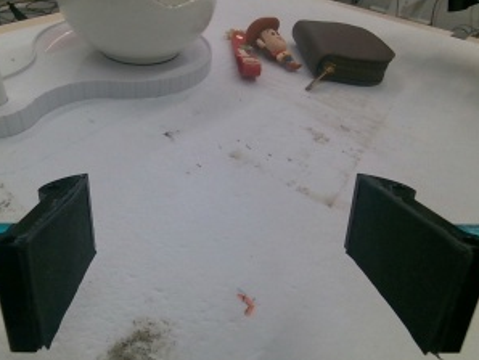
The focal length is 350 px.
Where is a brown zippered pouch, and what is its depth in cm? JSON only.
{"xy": [341, 50], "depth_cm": 33.6}
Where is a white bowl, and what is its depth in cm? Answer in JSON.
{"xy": [139, 29], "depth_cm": 26.4}
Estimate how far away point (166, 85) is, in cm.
29.5
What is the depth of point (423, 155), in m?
0.269
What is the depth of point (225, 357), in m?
0.141
